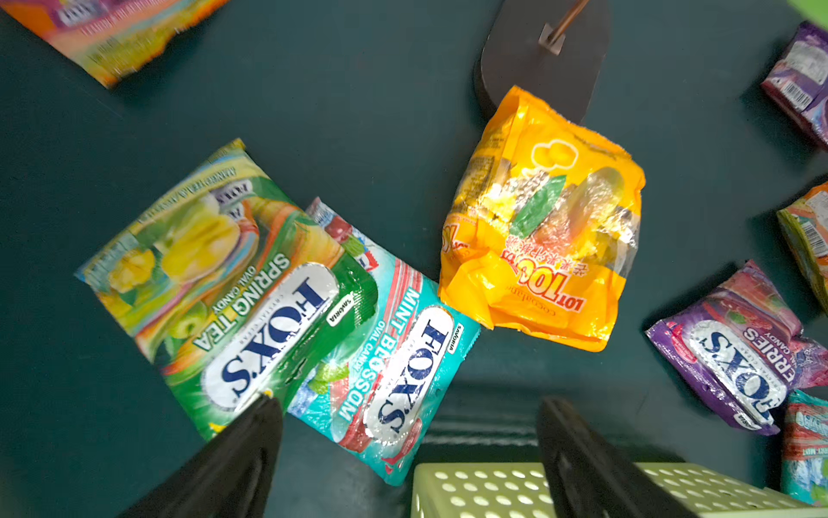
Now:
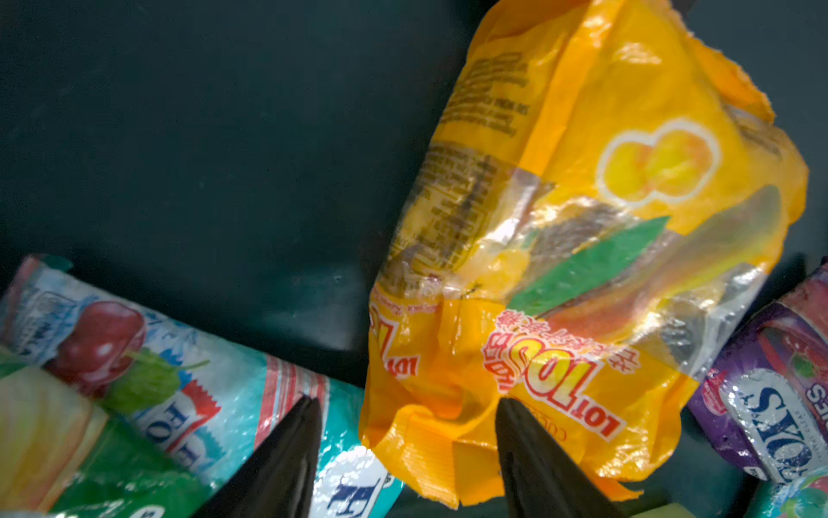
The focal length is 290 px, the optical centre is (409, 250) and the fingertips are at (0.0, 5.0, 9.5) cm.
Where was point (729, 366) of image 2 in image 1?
[684, 321]
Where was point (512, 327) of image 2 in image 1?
[514, 248]
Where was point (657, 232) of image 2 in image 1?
[563, 183]
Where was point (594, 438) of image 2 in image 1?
[571, 314]
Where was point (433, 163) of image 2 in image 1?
[470, 166]
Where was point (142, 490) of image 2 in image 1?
[354, 280]
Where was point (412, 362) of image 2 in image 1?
[466, 246]
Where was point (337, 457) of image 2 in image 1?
[428, 306]
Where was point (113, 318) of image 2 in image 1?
[342, 221]
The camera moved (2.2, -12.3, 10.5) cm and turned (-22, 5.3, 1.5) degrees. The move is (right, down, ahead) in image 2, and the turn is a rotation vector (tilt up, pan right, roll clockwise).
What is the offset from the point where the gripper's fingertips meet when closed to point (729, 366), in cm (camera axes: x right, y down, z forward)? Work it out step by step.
Match in image 1: (684, 321)
Lens distortion: small
Corrected for the turn = (684, 321) rotated by (22, -5.3, -1.5) degrees = (634, 201)
Shift in y = 201 - 366 = -165 px
Pixels from centre = 201 - 250 = -49 px
Depth = (focal length * move down - pixels from centre * move ahead) / shift = (290 * (-12.3) - (-49) * 10.5) / (-165) = (-3567 - (-514.5)) / (-165) = -3052.5 / (-165) = 18.5 cm
Right of the camera ≈ 20.5 cm
Down from the camera ≈ 7.0 cm
Offset = (right, down, depth) - fingertips = (20.5, 7.0, 18.5) - (0.0, 5.0, 9.5) = (20.5, 2.0, 9.0) cm
If I closed now, would that point be between the fingertips? no
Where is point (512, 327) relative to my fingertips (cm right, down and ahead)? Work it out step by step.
Match in image 1: (514, 248)
Lens distortion: small
Corrected for the turn = (514, 248) rotated by (22, -5.3, -1.5) degrees = (490, 130)
Shift in y = 130 - 327 = -197 px
Pixels from centre = 130 - 250 = -120 px
Depth = (focal length * move down - pixels from centre * move ahead) / shift = (290 * (-12.3) - (-120) * 10.5) / (-197) = (-3567 - (-1260)) / (-197) = -2307 / (-197) = 11.7 cm
Right of the camera ≈ 4.2 cm
Down from the camera ≈ 2.9 cm
Offset = (right, down, depth) - fingertips = (4.2, 2.9, 11.7) - (0.0, 5.0, 9.5) = (4.2, -2.1, 2.2) cm
If I closed now, would that point be between the fingertips? no
